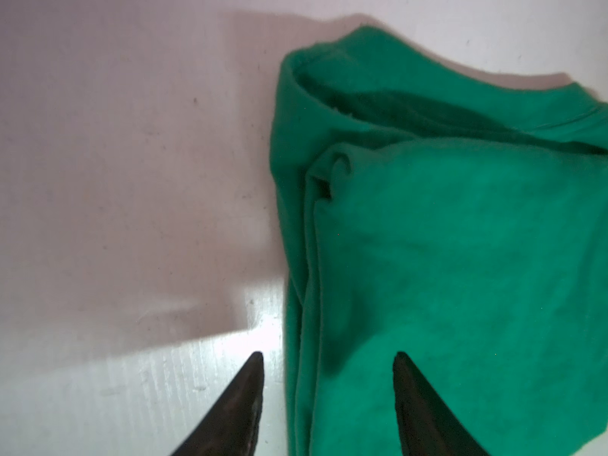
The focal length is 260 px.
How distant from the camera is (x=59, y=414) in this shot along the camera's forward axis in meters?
0.10

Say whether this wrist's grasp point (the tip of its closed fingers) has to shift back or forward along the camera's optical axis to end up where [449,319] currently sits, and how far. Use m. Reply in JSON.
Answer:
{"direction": "forward", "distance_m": 0.021}

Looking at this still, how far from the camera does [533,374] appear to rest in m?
0.14

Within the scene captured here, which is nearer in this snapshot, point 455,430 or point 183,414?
point 455,430

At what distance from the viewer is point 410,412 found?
0.239 ft

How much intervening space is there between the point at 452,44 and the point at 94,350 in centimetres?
17.8

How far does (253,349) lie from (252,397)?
0.107ft

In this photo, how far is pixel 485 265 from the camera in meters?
0.11

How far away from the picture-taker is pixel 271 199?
102mm

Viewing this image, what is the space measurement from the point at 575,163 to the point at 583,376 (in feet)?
0.46

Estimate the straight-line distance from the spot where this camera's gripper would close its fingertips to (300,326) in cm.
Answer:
2.4

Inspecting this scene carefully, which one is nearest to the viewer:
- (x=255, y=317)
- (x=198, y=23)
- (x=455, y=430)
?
(x=455, y=430)

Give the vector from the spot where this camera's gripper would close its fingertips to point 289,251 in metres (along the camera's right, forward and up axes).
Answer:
(-0.014, 0.011, 0.041)

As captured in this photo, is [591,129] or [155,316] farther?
[591,129]

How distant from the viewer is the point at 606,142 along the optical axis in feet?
0.41

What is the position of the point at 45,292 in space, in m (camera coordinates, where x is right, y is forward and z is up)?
(-0.082, 0.091, -0.019)

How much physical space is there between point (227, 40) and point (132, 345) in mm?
106

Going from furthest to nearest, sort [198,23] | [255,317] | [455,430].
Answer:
[255,317], [198,23], [455,430]

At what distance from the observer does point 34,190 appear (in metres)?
0.08

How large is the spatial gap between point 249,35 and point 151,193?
59 mm

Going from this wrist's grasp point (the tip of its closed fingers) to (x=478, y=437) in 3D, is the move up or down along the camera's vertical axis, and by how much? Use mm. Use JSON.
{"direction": "down", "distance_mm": 64}

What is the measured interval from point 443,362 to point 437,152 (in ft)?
0.32

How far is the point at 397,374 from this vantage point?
8.6 centimetres

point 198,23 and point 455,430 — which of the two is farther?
point 198,23

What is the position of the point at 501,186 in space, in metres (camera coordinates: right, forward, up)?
(0.086, 0.103, 0.017)

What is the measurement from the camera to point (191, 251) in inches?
3.90

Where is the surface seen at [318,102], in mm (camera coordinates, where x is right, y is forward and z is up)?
(5, 87, 40)
